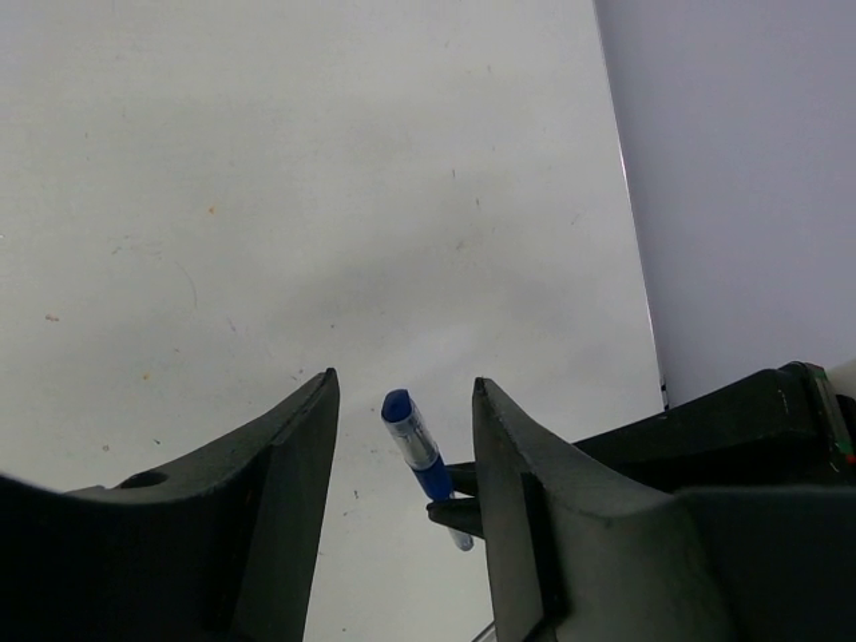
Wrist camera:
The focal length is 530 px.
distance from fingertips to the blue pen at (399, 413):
12 millimeters
